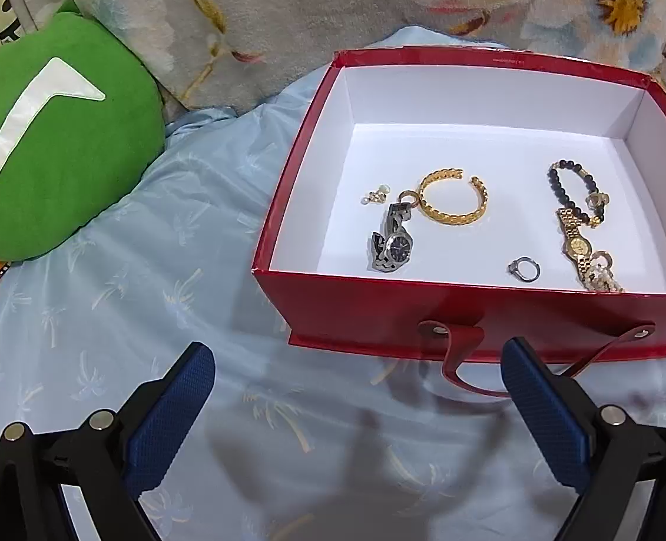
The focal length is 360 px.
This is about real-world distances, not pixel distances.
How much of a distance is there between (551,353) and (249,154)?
1.072ft

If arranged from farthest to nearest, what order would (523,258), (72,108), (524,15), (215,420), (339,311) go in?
1. (72,108)
2. (524,15)
3. (523,258)
4. (215,420)
5. (339,311)

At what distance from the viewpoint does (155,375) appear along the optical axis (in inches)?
9.55

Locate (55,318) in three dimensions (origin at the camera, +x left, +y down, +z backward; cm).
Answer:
(28.2, 5.6, -28.8)

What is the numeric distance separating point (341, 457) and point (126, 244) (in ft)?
0.962

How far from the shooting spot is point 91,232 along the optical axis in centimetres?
35.9

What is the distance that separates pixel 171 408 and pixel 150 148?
0.419 m

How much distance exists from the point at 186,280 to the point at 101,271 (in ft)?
0.366

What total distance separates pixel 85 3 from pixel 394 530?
610mm

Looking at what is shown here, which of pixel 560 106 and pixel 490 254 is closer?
pixel 490 254

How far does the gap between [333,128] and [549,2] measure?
11.17 inches

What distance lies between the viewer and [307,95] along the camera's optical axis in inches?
14.94

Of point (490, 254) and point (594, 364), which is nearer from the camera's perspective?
point (594, 364)

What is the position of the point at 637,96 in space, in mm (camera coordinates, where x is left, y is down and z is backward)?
(-304, -167, -235)

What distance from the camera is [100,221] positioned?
0.367 meters

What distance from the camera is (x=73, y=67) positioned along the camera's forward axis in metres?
0.303

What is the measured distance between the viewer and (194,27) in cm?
33.2

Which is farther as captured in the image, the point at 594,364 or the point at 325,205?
the point at 325,205

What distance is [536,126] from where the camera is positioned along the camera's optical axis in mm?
310

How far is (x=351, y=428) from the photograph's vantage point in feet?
0.676

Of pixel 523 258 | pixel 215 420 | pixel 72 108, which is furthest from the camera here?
pixel 72 108

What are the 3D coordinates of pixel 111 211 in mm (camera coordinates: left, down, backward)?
(267, -64, -372)

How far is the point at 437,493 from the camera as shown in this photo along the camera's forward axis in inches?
6.81
